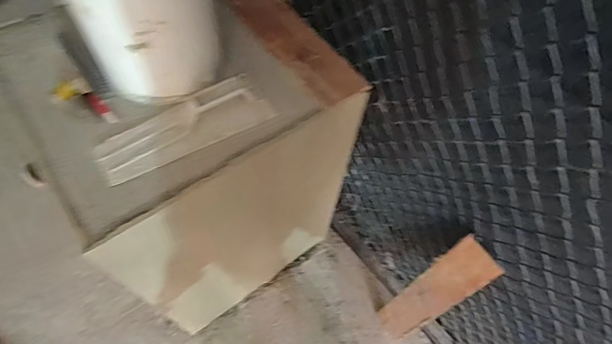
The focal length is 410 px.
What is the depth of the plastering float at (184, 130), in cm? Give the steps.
Edges: (98, 168), (262, 99)
Physical size: about 29.6 cm
Apparent size = sqrt((262 - 98)^2 + (168 - 99)^2) = 178 px
Depth = focal length * physical size / apparent size = 410 * 29.6 / 178 = 68.2 cm
